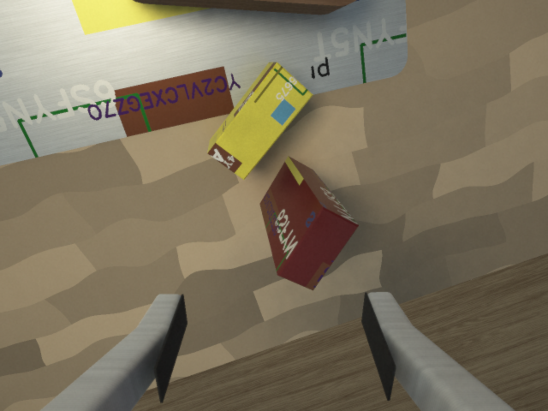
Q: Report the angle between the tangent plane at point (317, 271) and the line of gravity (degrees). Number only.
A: 90
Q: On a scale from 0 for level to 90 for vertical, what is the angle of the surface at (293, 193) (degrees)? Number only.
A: 90
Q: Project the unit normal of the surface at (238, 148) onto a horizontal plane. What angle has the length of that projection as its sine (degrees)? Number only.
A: 0
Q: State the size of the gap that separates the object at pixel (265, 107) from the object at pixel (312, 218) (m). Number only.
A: 0.022
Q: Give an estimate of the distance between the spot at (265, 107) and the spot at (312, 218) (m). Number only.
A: 0.070
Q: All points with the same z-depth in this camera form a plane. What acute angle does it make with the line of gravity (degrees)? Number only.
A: 66
